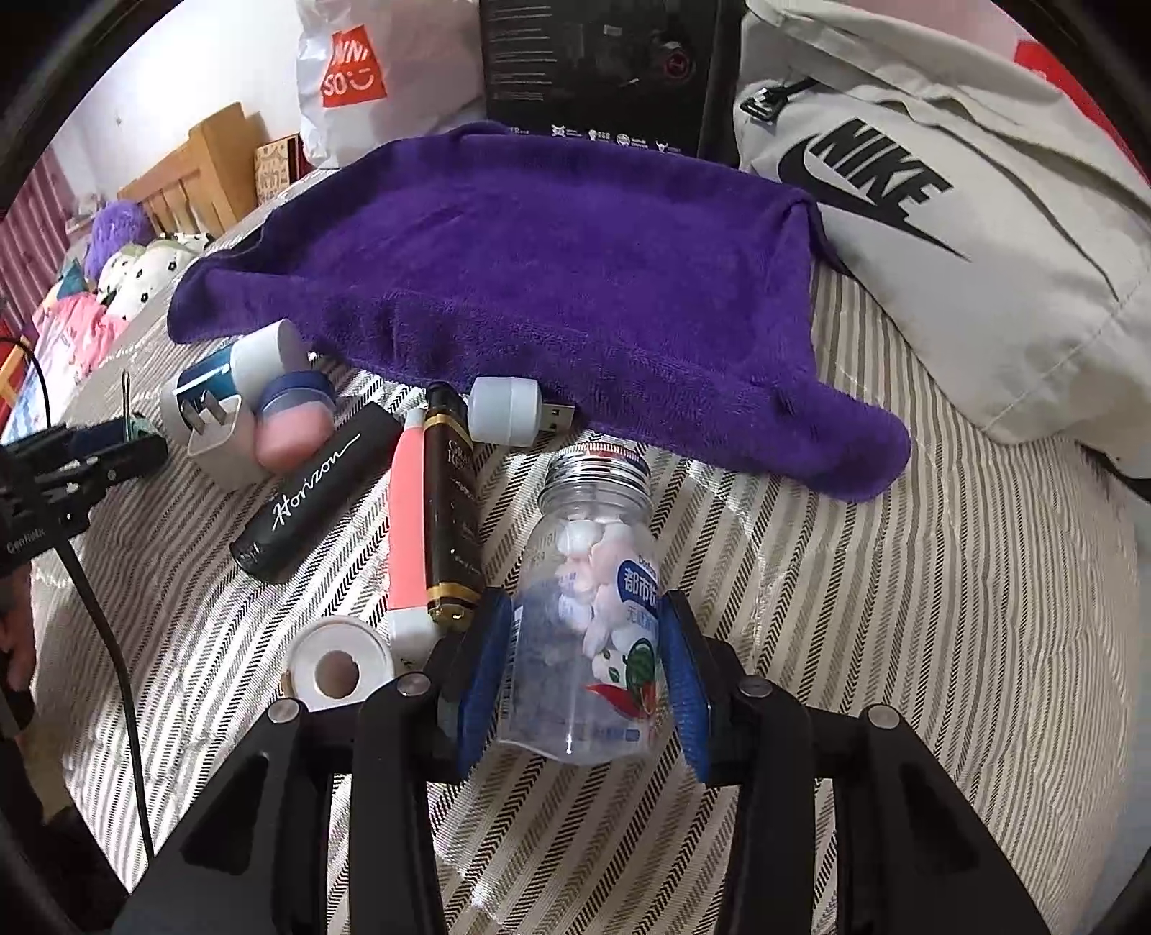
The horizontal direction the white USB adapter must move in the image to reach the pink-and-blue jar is left.
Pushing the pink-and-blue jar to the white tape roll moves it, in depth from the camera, closer
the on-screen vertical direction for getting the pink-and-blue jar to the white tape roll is down
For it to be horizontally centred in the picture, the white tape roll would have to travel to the right.
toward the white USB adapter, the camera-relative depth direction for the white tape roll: farther
